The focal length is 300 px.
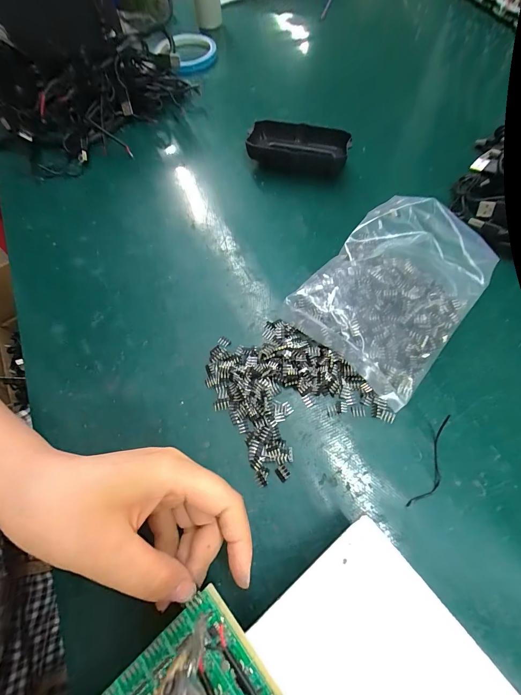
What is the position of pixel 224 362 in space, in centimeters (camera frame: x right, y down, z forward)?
(-2.9, 1.2, 24.7)

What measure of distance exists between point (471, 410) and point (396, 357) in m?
0.066

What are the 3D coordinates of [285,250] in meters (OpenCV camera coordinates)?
(0.026, -0.097, 0.304)

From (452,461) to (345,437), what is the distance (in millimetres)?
74

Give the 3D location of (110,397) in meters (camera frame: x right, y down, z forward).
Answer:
(-0.119, 0.039, 0.240)

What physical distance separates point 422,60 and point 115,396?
1.155m

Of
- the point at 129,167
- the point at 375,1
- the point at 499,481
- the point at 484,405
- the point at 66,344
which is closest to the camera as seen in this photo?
the point at 499,481

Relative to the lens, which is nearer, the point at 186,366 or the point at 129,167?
the point at 186,366

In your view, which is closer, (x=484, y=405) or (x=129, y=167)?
(x=484, y=405)

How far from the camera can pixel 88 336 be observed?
26.6 centimetres

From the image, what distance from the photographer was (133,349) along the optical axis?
0.858ft

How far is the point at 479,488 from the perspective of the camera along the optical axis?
20.7 cm

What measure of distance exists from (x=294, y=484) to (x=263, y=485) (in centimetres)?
2.1

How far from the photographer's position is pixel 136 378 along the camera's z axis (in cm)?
24.9

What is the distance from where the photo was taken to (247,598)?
0.184 m

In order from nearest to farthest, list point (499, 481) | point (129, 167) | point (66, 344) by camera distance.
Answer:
point (499, 481)
point (66, 344)
point (129, 167)

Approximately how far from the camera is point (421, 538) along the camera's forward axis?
0.195 metres

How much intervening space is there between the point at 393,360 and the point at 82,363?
0.840 feet

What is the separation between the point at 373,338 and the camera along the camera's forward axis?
0.823 ft

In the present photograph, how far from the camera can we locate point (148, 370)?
0.826 ft

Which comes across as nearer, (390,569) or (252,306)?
(390,569)

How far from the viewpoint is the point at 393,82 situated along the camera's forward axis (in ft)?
2.830

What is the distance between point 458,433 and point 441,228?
0.567 feet
